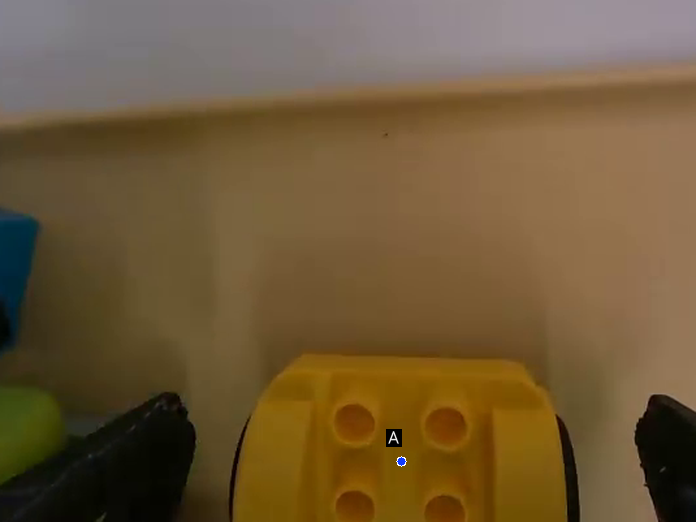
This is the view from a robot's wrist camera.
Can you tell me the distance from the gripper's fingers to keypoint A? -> Approximately 0.7 centimetres.
